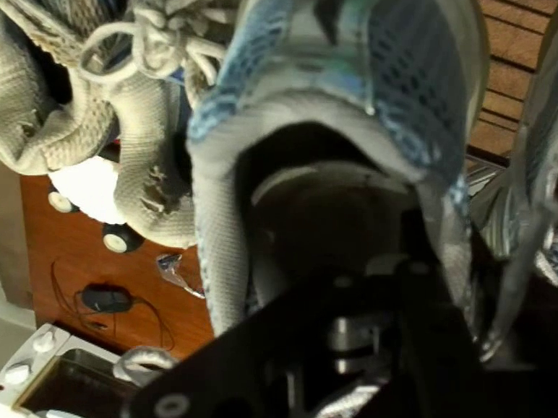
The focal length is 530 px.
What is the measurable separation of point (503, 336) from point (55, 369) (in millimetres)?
1191

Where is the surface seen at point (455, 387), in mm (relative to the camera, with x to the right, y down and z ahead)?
(27, 27, 79)

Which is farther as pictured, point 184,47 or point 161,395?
point 184,47

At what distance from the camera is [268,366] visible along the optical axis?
9.6 centimetres

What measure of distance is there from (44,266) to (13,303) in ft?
6.235

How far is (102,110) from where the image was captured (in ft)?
0.945

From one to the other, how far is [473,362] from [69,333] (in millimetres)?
1217

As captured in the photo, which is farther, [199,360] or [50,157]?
[50,157]

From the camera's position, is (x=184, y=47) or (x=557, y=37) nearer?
(x=184, y=47)

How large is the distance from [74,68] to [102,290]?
2.812ft

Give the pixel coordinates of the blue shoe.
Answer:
[333, 40]

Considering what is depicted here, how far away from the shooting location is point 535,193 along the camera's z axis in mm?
208

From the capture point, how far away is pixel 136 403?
88mm

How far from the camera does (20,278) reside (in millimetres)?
2590

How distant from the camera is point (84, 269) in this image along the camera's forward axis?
1.055 m

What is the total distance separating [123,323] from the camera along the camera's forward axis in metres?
1.120

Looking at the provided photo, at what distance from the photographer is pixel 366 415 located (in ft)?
0.282

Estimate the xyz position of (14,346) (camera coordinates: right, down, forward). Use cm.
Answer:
(-122.0, 63.8, 264.9)
